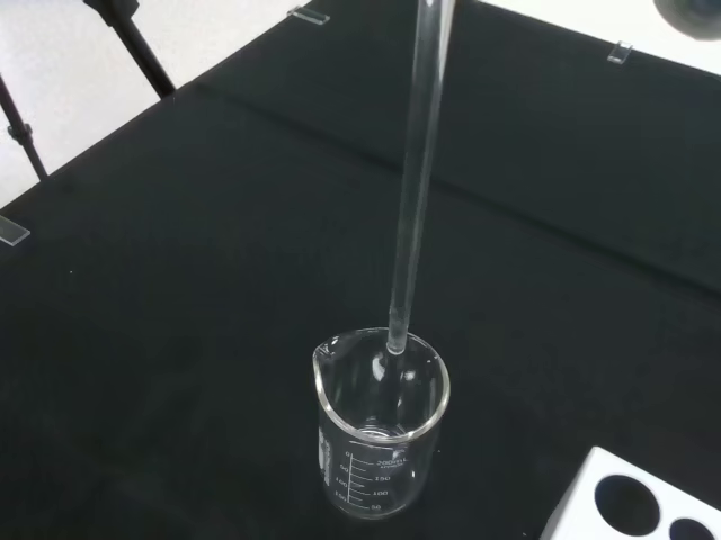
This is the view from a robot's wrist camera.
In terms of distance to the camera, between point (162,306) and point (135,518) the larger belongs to point (162,306).
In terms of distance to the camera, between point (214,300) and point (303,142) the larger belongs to point (303,142).
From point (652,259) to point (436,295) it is 18.9 cm.
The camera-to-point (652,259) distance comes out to 56.9 cm.
